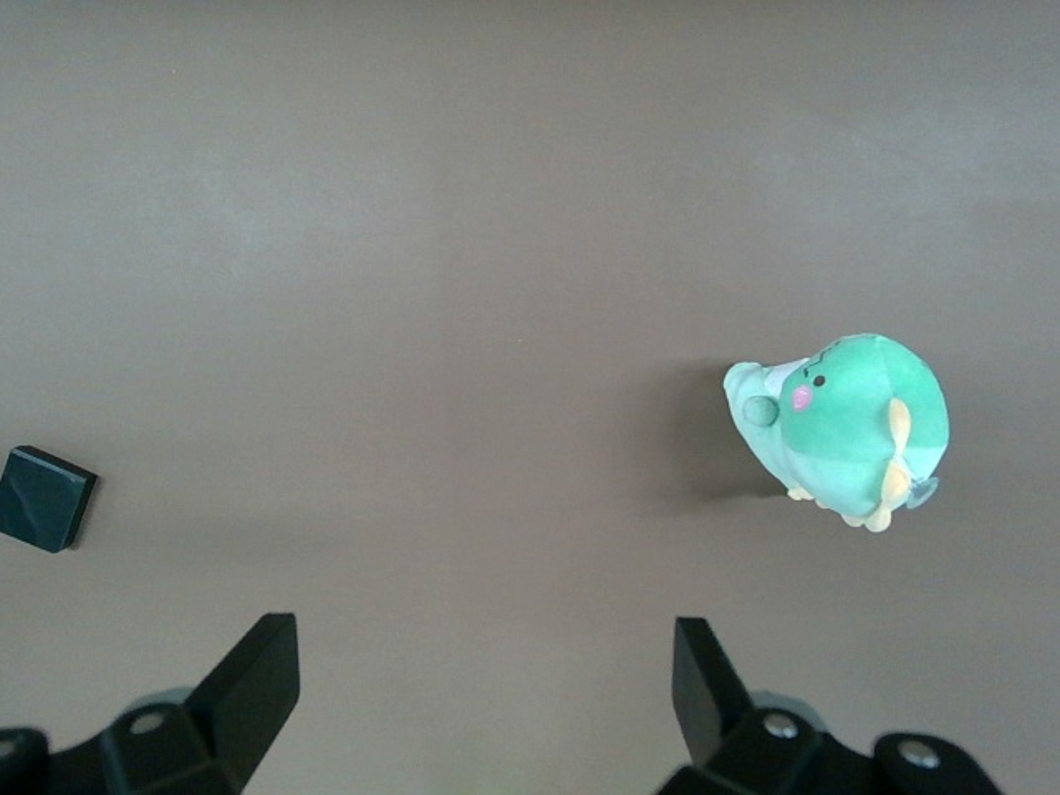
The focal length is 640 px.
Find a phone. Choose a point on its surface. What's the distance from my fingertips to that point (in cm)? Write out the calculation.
Where the fingertips would meet: pixel (491, 633), depth ≈ 16.4 cm
Phone: pixel (48, 496), depth ≈ 59.0 cm
Ahead = object depth - fingertip depth = 59.0 - 16.4 = 42.6 cm
Right of the fingertips ≈ -44.0 cm
Down from the fingertips ≈ 2.9 cm
Distance = √(ahead² + right² + down²) = √(42.6² + (-44.0)² + 2.9²) = 61.3 cm
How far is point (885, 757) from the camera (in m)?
0.096
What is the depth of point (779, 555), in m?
0.610
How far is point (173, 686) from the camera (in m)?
0.641
